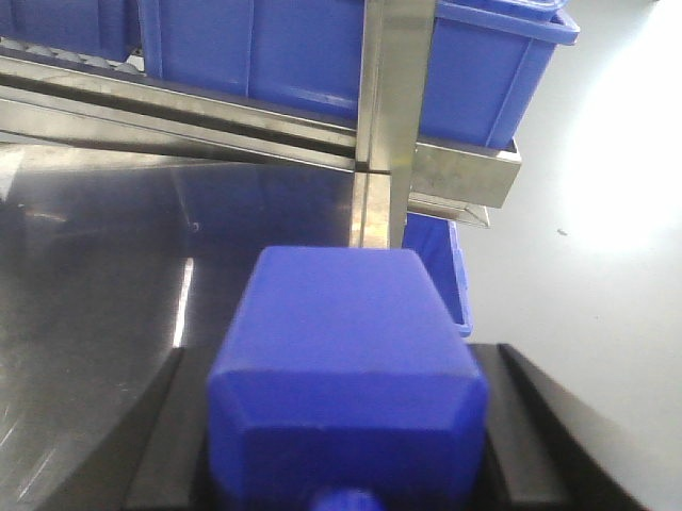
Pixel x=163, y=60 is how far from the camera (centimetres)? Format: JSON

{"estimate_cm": 61.3}

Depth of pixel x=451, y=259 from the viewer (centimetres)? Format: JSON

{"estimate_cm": 113.0}

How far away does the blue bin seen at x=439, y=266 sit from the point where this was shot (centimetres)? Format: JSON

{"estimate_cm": 116.3}

